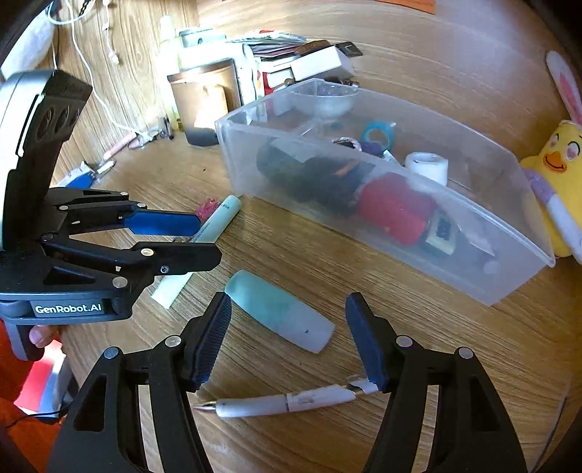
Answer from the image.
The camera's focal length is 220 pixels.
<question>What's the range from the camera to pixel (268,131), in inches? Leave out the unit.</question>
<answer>5.1</answer>
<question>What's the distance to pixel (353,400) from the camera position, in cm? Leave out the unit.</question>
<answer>9.8</answer>
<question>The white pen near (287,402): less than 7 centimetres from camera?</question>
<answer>no</answer>
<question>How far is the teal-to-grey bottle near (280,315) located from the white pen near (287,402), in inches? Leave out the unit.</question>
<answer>1.9</answer>
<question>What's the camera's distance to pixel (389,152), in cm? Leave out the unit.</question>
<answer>21.5</answer>
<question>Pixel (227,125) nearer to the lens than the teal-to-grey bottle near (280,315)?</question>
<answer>no</answer>
